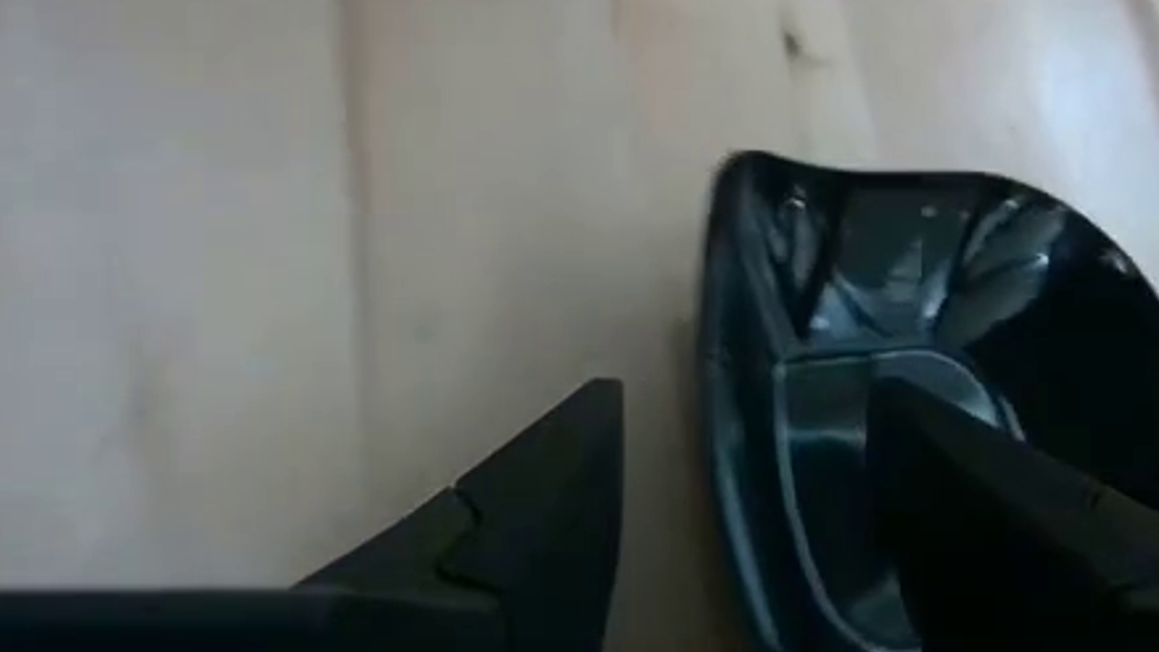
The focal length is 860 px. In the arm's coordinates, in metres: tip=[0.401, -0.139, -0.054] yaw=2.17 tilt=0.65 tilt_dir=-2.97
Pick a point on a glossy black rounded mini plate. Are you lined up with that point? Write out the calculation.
Glossy black rounded mini plate: at (941, 281)
Where the gripper would land if lowered straight down: (742, 426)
Error right in the picture ≈ 0.033 m
Error up in the picture ≈ 0.021 m
Picture right, in the arm's axes = (cos(yaw), sin(yaw)) = (cos(2.17), sin(2.17)) = (-0.564, 0.826)
Picture up, in the arm's axes = (-sin(yaw), cos(yaw)) = (-0.826, -0.564)
Move = error right * picture right + error up * picture up = 0.033 * (-0.564, 0.826) + 0.021 * (-0.826, -0.564) = (-0.036, 0.015) m
Target = tip + move = (0.401, -0.139) + (-0.036, 0.015) = (0.365, -0.124) m
Length of the move = sqrt((-0.036)^2 + 0.015^2) = 0.039 m
Lined up (within 0.02 m)? 0.039 >= 0.02, so no
